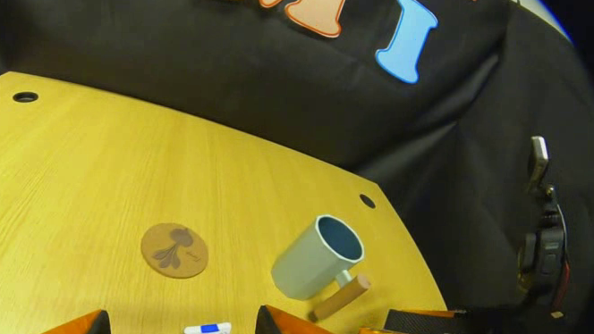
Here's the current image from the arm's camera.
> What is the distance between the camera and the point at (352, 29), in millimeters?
roughly 624 mm
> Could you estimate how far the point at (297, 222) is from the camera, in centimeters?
roughly 49.5 cm
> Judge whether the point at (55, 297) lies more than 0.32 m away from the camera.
no
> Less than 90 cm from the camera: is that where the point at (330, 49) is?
yes
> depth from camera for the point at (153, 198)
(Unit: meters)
roughly 0.347 m
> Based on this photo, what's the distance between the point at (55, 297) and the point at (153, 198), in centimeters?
roughly 20.6 cm
